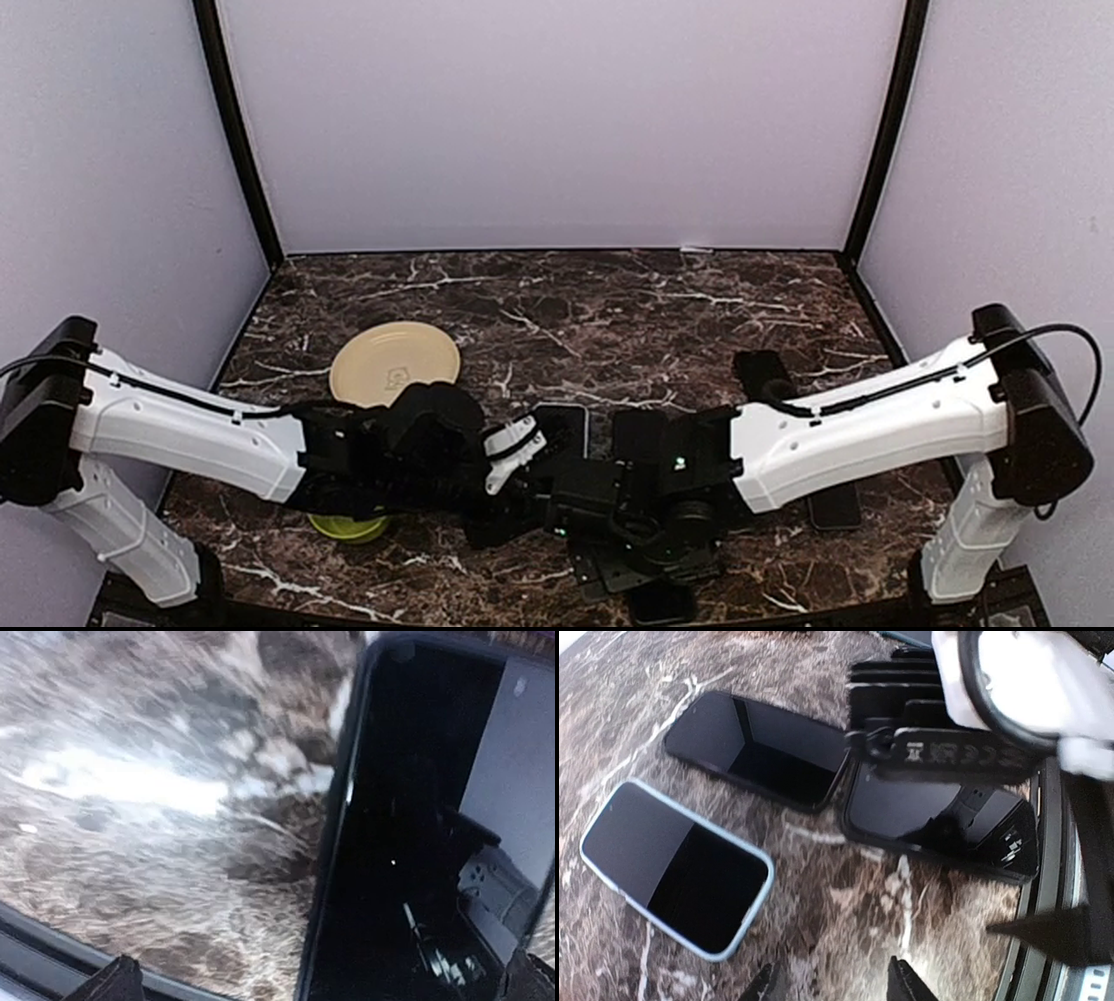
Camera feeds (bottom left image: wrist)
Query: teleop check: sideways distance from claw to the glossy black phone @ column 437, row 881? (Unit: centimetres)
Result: Best guess: 3.5 centimetres right.
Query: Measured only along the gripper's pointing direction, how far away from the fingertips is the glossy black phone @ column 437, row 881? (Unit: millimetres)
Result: The glossy black phone @ column 437, row 881 is 38 millimetres ahead.
